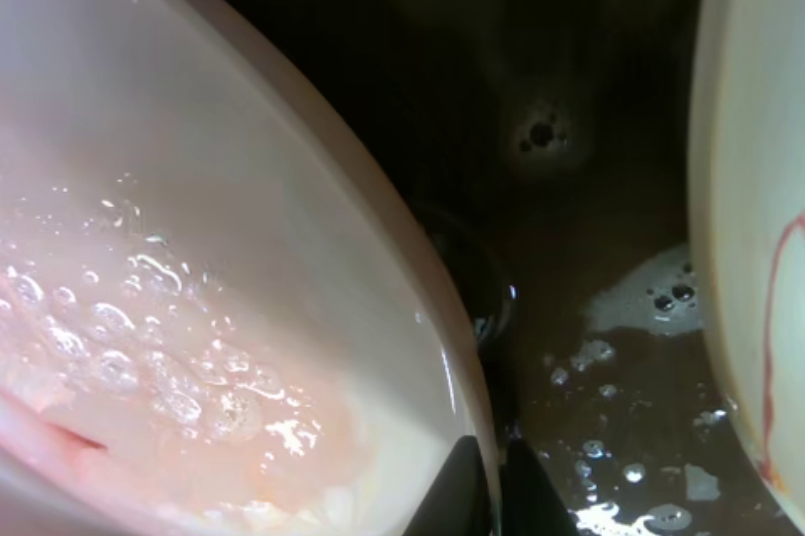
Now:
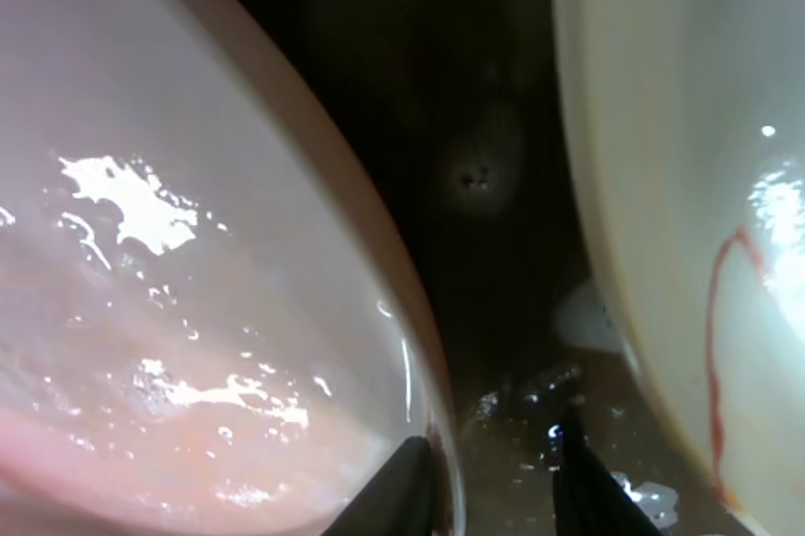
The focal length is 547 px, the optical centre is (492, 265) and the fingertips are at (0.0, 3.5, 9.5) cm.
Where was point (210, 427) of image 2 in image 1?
[242, 442]
